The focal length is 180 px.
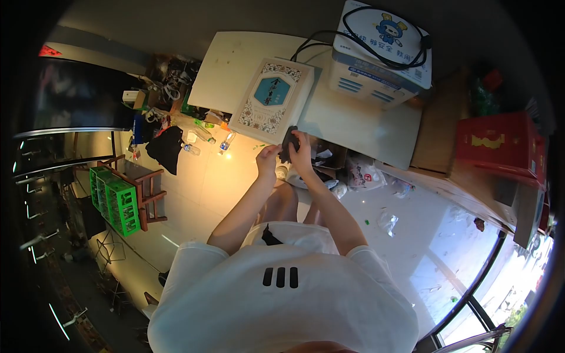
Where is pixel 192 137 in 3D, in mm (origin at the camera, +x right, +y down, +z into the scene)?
(-886, -361, 1519)

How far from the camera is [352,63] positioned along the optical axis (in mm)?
359

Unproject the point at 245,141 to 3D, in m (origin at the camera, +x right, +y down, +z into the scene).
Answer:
(-0.333, -0.287, 1.455)

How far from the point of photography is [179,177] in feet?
5.274

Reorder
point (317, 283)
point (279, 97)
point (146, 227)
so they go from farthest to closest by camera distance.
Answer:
point (146, 227)
point (279, 97)
point (317, 283)

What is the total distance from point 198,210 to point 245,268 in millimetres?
1527

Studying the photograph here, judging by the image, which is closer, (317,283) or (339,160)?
(317,283)

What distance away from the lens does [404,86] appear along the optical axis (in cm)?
34.9

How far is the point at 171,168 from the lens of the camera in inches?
62.97

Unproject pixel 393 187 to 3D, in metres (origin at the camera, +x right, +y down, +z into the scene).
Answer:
(0.897, 0.100, 1.321)

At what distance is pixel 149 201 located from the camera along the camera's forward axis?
1453 mm

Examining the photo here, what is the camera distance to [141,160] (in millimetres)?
1666

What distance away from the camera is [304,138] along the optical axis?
509 mm

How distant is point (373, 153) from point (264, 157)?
1.352ft

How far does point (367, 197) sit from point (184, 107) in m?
1.745

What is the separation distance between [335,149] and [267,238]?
0.950 meters

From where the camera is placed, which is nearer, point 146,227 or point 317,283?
point 317,283

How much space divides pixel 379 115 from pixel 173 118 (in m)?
1.788

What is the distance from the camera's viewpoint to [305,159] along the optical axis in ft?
1.649

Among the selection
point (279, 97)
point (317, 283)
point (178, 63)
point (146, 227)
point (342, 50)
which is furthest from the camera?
point (146, 227)

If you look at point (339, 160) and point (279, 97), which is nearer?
point (279, 97)

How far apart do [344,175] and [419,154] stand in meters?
0.772

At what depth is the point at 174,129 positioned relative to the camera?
5.091 ft
